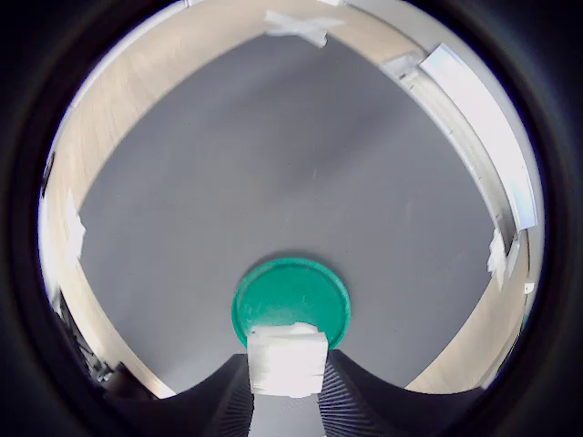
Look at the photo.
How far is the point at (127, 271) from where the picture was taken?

171 mm

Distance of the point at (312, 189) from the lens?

186 mm

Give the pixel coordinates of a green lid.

(290, 296)

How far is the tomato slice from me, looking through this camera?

no tomato slice in view

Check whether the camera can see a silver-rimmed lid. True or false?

false

